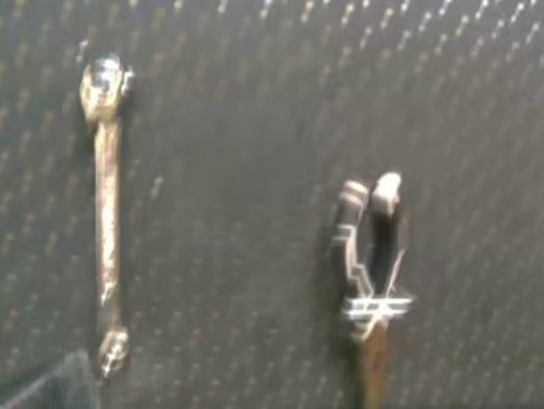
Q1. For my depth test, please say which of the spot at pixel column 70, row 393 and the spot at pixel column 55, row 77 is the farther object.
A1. The spot at pixel column 55, row 77

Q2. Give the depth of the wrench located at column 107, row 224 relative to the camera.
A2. 13.5 in

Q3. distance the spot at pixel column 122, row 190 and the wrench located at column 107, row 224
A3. 0.9 in

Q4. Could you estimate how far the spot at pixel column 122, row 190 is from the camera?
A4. 13.4 in

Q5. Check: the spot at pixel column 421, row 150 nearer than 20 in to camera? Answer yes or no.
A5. Yes

